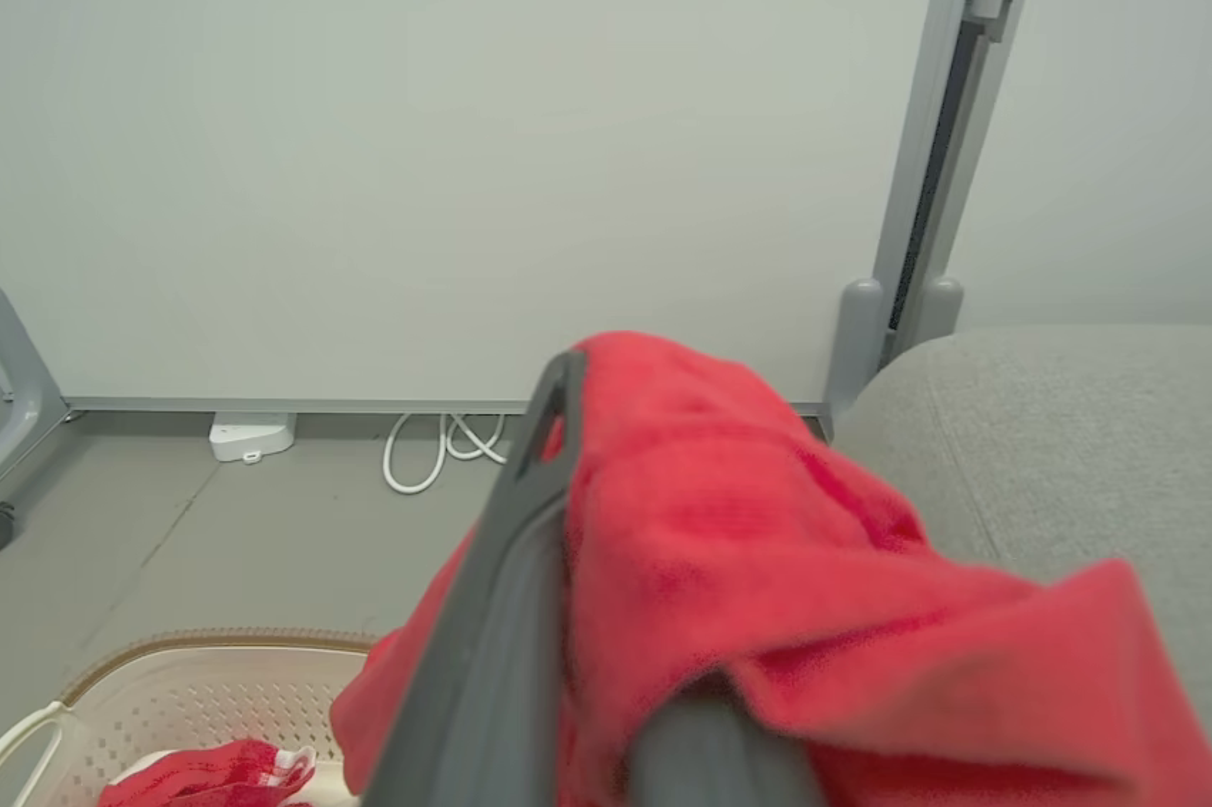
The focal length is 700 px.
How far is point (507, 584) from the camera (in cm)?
6.9
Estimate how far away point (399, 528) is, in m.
0.757
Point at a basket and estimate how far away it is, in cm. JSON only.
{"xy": [211, 688], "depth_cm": 49.4}
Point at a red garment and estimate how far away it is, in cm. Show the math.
Position in the image: (191, 806)
Edges: (100, 796), (289, 796)
Size in the image = 289 - 100 = 189 px
Physical size ≈ 11.4 cm
Depth = focal length × physical size / size in the image = 700 × 11.4 / 189 = 42.2 cm
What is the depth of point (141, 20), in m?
0.585
